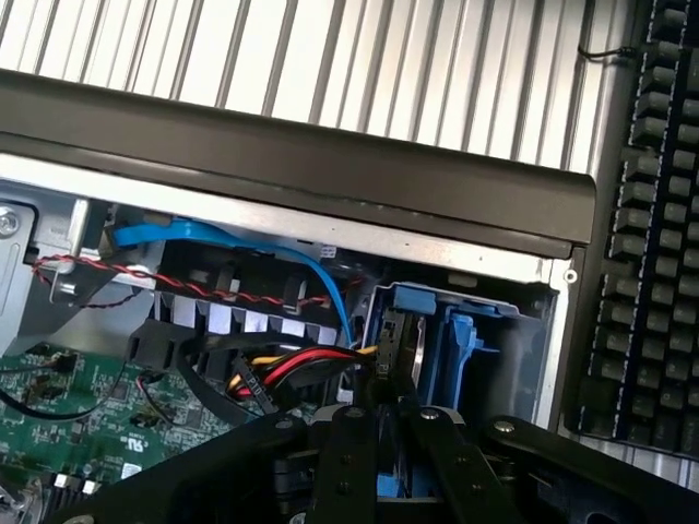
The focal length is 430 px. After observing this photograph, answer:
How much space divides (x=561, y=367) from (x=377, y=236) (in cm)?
8.5

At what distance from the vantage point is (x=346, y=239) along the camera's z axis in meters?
0.17

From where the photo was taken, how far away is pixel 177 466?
3.29 inches

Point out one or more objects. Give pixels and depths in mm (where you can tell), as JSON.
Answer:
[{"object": "blue data cable", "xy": [217, 237]}, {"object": "disk", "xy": [403, 348], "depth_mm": 178}, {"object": "black keyboard", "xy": [655, 218], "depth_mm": 300}]

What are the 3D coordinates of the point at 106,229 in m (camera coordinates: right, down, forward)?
(-0.114, -0.017, 0.200)

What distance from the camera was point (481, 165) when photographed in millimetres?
169

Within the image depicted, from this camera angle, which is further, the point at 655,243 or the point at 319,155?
the point at 655,243

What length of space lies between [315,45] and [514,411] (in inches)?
12.37

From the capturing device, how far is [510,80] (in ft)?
1.13

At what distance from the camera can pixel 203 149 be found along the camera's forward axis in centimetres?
17.0

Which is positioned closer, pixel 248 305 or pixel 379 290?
pixel 379 290

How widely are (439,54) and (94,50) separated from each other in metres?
0.29

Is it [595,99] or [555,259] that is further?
[595,99]

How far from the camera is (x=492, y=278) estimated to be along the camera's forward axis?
164 millimetres

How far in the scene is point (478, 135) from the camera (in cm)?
34.4

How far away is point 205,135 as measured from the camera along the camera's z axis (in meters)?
0.17

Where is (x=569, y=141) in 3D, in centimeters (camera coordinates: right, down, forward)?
(17.6, -10.0, 34.1)

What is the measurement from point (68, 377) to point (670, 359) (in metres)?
0.43
